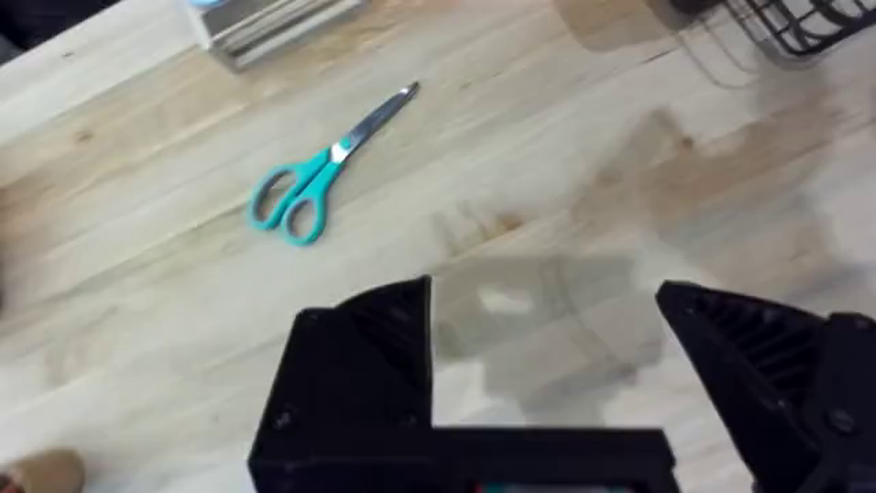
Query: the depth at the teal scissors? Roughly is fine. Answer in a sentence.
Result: Judging by eye, the teal scissors are 48 centimeters from the camera.
